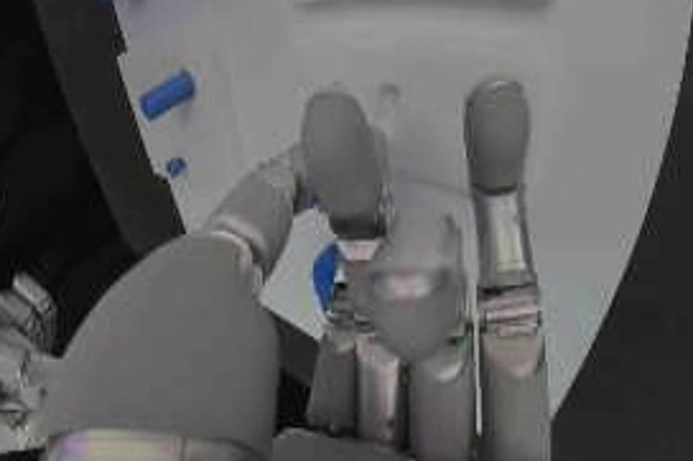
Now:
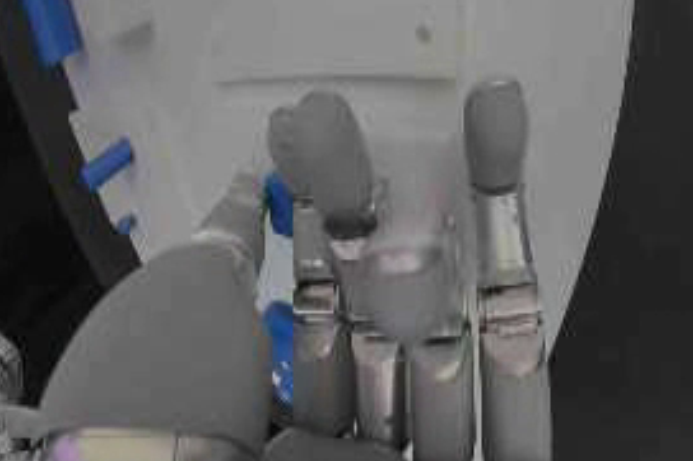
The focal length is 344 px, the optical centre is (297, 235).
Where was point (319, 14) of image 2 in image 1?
out of view
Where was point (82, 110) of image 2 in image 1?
[132, 50]
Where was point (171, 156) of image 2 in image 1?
[236, 89]
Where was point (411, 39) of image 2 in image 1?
out of view
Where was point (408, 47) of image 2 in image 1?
out of view
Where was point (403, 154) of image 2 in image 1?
[498, 77]
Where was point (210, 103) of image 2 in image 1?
[289, 28]
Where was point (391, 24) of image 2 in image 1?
out of view
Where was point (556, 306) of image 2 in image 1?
[629, 244]
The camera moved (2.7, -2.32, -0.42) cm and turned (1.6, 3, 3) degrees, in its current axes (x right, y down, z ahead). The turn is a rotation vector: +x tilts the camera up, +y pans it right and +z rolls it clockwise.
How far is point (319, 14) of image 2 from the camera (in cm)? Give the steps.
Match in image 1: out of view, so can't triangulate
Estimated depth ≈ 10.5 cm
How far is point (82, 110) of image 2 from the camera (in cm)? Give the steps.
Match in image 1: (132, 50)
Lens distortion: too large to triangulate
Estimated depth ≈ 24.9 cm
